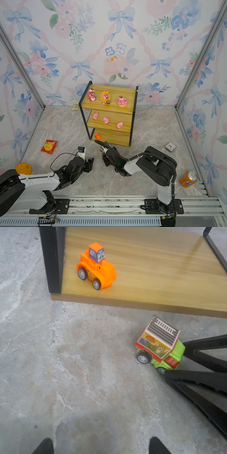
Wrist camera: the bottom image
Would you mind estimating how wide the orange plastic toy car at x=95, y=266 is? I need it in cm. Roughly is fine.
Close to 4 cm.
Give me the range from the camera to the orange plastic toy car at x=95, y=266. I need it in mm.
Depth: 179 mm.
